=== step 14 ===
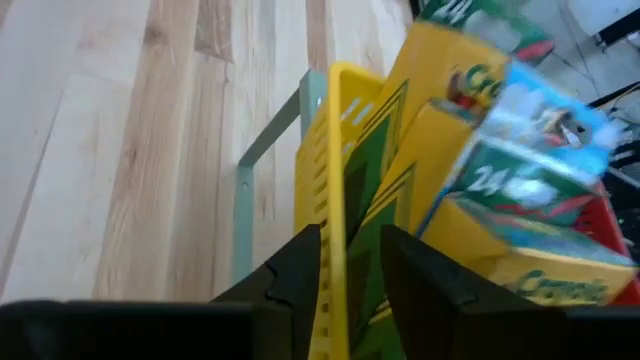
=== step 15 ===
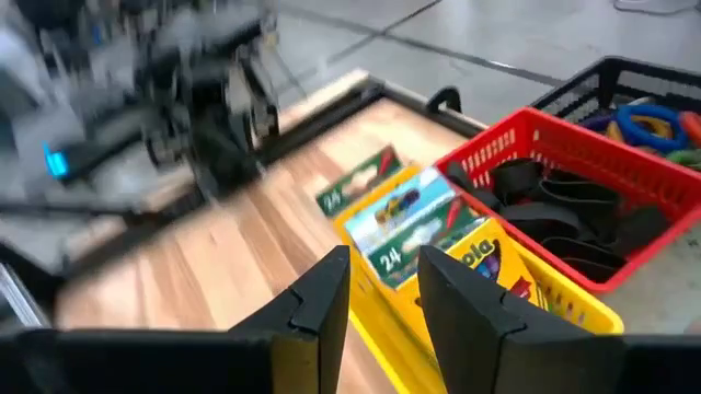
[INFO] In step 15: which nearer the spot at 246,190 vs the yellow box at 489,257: The yellow box at 489,257.
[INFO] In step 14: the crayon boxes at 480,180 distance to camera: 9.6 centimetres.
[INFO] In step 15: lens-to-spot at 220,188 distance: 69.9 centimetres.
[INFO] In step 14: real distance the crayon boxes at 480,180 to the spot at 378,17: 50.5 centimetres.
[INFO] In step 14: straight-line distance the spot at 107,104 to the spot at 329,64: 25.8 centimetres.
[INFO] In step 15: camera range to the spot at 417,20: 332.8 centimetres.
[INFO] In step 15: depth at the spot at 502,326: 6.0 centimetres.
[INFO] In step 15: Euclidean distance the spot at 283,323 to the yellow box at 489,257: 16.4 centimetres.
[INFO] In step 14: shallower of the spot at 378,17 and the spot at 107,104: The spot at 107,104.
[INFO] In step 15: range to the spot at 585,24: 242.9 centimetres.
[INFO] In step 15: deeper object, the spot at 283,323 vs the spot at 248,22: The spot at 248,22.
